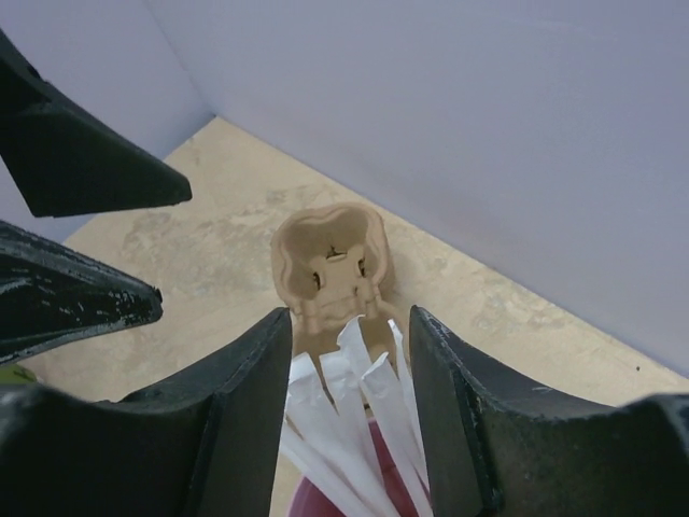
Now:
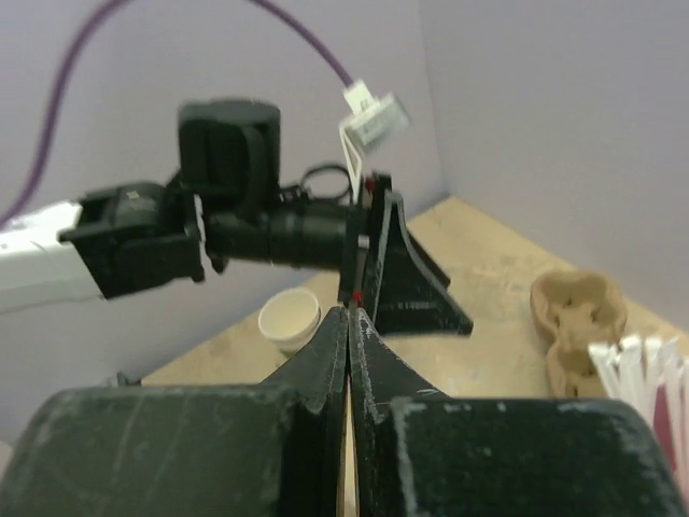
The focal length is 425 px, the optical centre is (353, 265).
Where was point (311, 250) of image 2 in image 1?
moved
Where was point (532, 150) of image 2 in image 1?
[252, 32]
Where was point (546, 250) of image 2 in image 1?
[322, 175]
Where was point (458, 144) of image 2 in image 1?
[187, 41]
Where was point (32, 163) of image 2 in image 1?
out of view
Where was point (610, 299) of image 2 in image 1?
[371, 242]
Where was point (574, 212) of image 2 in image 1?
[328, 119]
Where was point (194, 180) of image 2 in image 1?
moved
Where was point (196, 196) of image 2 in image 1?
out of view
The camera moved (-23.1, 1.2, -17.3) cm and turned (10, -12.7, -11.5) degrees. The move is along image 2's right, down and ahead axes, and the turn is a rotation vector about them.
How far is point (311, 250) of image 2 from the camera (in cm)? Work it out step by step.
Match in image 1: it moved, so can't triangulate
Estimated depth ≈ 31.6 cm
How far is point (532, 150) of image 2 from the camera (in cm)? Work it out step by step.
Match in image 1: (252, 32)
Lens distortion: small
Without the rotation = (252, 32) rotated by (-10, 12.7, 11.5) degrees = (388, 119)
Parallax in x = 388 − 532 = -144 px
Pixels from centre = 388 − 353 = 35 px
Depth = (focal length × move right − pixels from centre × move ahead) ÷ parallax = (425 × (-23.1) − 35 × (-17.3)) ÷ (-144) = (-9817.5 − (-605.5)) ÷ (-144) = -9212 ÷ (-144) = 64.0 cm
